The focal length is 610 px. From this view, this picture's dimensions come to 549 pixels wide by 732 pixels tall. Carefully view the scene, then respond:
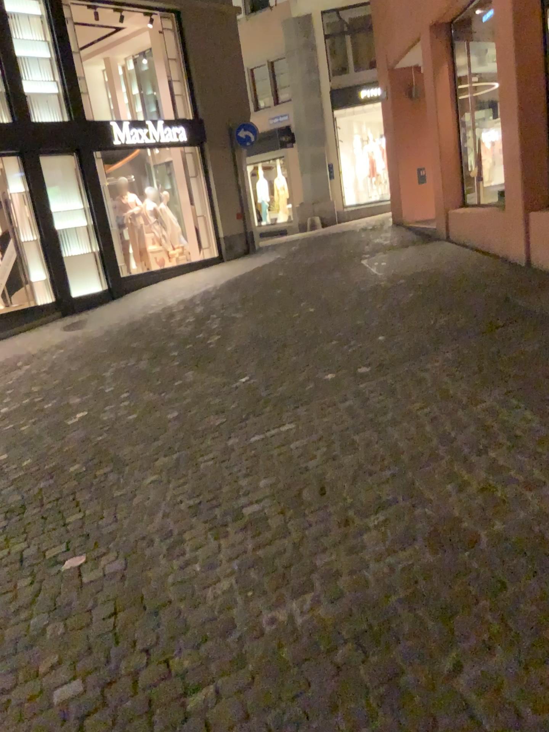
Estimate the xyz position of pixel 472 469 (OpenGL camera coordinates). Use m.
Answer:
(0.91, -0.51, -2.80)

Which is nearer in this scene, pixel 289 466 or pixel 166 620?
pixel 166 620

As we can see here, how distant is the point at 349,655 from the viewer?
6.14ft

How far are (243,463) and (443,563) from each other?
60.4 inches

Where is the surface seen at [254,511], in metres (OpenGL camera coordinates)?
(-0.09, -0.73, -2.91)

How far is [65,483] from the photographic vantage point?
3.86 m

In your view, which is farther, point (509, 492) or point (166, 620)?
point (509, 492)

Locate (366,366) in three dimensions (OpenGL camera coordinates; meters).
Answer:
(0.69, -0.06, -4.55)

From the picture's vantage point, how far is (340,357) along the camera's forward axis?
4902mm

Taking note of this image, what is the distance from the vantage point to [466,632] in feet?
6.08

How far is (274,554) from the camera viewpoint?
8.22ft

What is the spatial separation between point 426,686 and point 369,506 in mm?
1038

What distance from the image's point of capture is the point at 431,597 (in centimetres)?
203

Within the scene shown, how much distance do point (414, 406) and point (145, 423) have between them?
209 centimetres

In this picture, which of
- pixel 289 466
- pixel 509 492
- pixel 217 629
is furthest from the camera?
pixel 289 466

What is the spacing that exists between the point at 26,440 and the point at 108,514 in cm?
206

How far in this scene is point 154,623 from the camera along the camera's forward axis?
2.25 metres

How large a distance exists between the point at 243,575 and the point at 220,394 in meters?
2.52

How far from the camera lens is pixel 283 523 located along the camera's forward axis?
273 centimetres

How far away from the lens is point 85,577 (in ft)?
8.82

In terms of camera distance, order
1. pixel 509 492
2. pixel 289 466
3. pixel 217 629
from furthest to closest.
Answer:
pixel 289 466
pixel 509 492
pixel 217 629

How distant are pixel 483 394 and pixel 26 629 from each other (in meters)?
2.64
